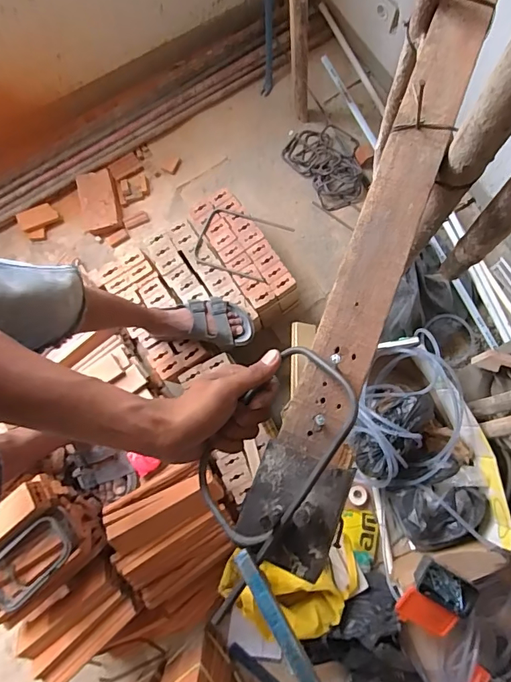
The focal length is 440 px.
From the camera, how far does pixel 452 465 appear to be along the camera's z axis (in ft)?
3.481

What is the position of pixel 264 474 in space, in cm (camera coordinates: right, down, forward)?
(1.6, 11.1, 39.8)

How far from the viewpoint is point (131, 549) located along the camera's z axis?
1.057 metres

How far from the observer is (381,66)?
4.568ft

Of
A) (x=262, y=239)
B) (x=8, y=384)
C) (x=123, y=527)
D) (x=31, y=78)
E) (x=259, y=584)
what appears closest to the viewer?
(x=259, y=584)

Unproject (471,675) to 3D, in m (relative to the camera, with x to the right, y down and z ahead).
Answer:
(0.571, 0.845, 1.119)

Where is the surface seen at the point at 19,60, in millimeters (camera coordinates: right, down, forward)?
(-643, -813, 1335)

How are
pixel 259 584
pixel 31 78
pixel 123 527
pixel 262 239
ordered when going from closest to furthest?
1. pixel 259 584
2. pixel 123 527
3. pixel 262 239
4. pixel 31 78

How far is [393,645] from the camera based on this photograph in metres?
1.074

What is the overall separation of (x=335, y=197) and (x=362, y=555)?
3.486 ft

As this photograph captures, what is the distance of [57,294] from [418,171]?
1.885 feet

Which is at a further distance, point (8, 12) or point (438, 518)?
point (8, 12)

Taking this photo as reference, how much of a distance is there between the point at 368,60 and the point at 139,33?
75.5 cm

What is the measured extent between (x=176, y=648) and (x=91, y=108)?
63.14 inches

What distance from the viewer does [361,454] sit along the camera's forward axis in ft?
3.539

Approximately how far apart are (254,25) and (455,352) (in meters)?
1.358

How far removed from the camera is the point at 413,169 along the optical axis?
40.5 centimetres

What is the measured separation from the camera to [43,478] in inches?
41.63

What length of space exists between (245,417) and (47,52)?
1.425 metres

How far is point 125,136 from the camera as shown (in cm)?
149.7

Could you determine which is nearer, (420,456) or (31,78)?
(420,456)

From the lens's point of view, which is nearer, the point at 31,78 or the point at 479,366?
the point at 479,366

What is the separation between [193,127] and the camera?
1.496m
